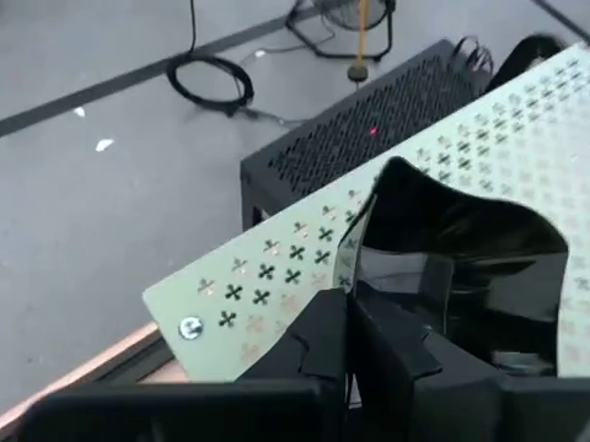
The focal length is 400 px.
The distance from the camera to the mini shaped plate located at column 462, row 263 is 135 millimetres.
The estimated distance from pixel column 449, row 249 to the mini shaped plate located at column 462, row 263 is 7 millimetres.
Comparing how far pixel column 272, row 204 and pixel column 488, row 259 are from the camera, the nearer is pixel column 488, row 259.
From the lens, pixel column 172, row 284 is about 155 millimetres away.
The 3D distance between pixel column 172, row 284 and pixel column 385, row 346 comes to 105 millimetres.
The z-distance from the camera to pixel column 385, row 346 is 71 millimetres.
